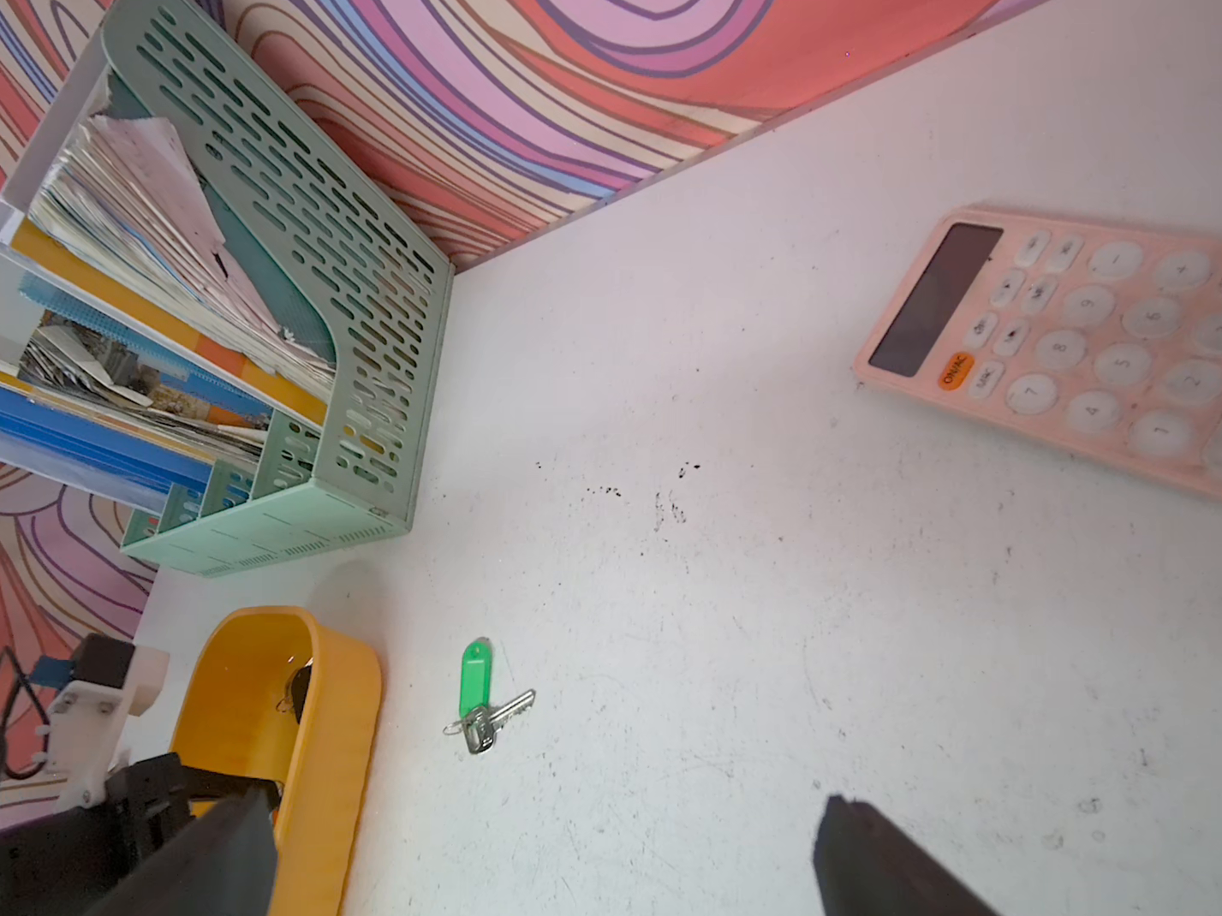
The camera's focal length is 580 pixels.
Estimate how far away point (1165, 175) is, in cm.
24.2
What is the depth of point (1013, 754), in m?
0.208
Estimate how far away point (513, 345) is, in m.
0.465
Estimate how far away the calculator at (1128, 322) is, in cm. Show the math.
Physical span ~ 8.9 cm
Edge pixels: (1090, 456), (1155, 231)
Apparent span = sqrt((1155 - 1090)**2 + (456 - 231)**2) = 234 px
Depth = focal length * physical span / apparent span = 580 * 8.9 / 234 = 22.1 cm
